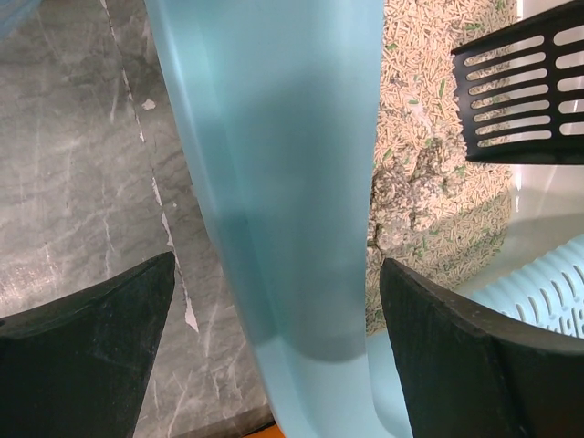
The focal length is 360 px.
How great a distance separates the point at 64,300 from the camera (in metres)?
0.10

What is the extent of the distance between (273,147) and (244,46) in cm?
3.2

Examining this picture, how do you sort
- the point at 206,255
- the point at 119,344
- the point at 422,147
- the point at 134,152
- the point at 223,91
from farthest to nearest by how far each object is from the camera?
the point at 422,147
the point at 206,255
the point at 134,152
the point at 223,91
the point at 119,344

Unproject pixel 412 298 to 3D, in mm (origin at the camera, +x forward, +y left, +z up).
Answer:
(108, -37, -24)

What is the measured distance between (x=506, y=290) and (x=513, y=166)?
0.527 feet

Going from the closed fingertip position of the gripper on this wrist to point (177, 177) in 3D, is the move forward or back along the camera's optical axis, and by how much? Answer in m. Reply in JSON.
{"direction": "forward", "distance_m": 0.073}

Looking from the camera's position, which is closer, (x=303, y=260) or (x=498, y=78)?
(x=303, y=260)

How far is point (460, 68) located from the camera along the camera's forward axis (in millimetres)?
284

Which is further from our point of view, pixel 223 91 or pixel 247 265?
pixel 247 265

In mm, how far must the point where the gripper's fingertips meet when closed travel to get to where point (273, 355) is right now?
46

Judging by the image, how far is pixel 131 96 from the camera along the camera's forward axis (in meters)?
0.20

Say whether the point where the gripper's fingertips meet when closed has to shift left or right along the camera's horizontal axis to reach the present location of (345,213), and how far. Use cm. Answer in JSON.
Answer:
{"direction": "right", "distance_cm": 2.3}

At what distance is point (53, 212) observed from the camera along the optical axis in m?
0.20

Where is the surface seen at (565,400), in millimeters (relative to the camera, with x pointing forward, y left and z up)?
(53, -41, -27)

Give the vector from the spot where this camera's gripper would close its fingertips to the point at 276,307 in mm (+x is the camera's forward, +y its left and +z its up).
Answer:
(2, 0, -19)

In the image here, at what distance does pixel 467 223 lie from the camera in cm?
33.0

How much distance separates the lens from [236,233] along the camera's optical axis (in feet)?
0.47

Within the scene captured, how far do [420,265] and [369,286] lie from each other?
0.06 m

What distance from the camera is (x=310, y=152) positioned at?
10.6 centimetres

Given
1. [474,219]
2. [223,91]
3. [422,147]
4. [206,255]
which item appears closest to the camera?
[223,91]

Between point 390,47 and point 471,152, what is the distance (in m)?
0.12

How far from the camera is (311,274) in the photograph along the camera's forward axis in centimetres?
12.8

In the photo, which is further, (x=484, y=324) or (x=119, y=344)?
(x=119, y=344)

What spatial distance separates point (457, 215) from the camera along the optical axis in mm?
322

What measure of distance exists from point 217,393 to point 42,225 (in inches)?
6.54

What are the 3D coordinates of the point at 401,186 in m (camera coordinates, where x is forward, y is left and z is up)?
(0.283, -0.088, 0.028)

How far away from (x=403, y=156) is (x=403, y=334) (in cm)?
19.4
